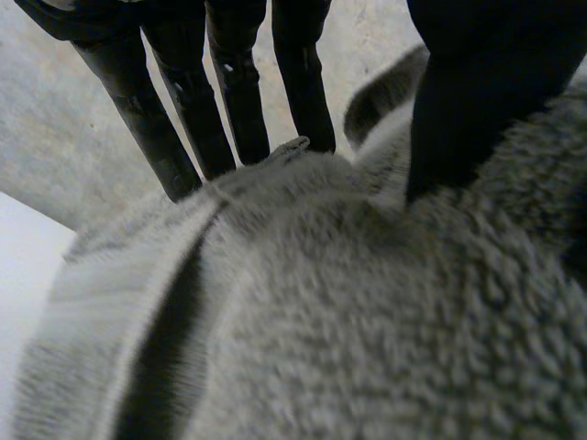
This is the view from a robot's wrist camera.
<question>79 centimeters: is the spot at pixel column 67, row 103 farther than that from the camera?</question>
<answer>no</answer>
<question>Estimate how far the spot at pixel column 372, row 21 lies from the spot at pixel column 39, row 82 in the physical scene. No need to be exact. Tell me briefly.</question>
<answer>About 41 centimeters, straight-line.</answer>
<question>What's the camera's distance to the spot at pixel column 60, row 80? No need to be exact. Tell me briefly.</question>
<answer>41 centimeters.</answer>
